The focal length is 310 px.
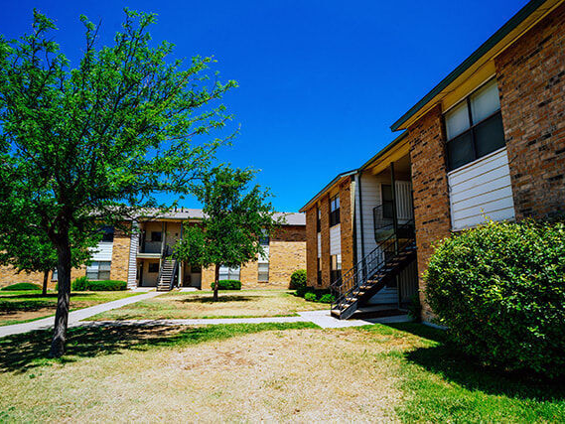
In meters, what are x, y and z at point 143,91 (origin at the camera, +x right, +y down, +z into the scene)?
(-3.23, -2.80, 7.39)

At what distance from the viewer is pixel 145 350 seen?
23.6 feet

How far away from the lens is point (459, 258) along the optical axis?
4994mm

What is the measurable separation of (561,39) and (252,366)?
8.02 meters

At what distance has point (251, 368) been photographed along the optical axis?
5.71m

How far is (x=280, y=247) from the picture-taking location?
2872 centimetres

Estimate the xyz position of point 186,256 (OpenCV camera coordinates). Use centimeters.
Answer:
(-523, 244, 1722)

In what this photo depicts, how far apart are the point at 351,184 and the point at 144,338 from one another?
10.4 m

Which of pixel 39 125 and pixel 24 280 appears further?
pixel 24 280

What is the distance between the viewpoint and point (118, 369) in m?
5.74

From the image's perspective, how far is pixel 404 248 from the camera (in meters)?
12.4

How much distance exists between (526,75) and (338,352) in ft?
22.0

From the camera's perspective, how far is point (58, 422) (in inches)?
150

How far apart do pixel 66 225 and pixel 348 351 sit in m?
6.77

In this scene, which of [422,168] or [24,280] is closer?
[422,168]

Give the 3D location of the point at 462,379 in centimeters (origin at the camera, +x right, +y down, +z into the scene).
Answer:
(277, 258, 465)

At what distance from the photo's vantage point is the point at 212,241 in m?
17.2

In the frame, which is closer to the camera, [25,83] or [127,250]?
[25,83]

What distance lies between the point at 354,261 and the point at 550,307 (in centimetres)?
1017

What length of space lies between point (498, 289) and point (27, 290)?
3265 centimetres

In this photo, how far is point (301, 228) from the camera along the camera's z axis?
29665 millimetres

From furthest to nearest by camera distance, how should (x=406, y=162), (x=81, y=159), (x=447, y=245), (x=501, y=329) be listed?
(x=406, y=162) → (x=81, y=159) → (x=447, y=245) → (x=501, y=329)

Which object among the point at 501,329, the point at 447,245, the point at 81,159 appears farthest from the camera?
the point at 81,159
